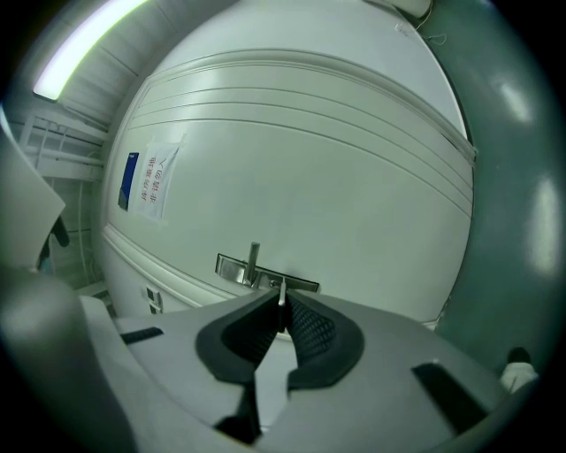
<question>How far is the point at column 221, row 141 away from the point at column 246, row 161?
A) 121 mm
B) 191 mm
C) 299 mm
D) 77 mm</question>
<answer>A)</answer>
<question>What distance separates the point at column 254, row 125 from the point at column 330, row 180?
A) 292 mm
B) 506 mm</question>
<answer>A)</answer>
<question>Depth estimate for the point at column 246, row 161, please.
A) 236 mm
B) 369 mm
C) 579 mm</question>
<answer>B)</answer>
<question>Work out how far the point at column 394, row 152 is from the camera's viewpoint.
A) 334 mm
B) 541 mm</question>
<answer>A)</answer>
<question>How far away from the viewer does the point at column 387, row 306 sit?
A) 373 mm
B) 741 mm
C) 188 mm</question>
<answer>A)</answer>
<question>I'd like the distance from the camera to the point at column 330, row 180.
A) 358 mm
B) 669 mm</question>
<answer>A)</answer>
